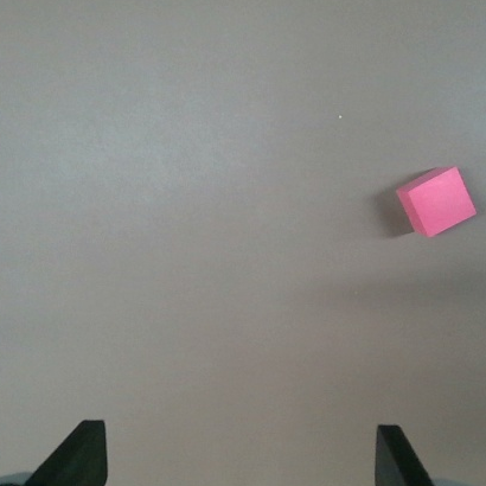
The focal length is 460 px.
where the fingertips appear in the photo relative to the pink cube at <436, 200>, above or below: below
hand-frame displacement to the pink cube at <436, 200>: right by 7.7 inches / up by 4.6 inches / forward by 14.2 inches
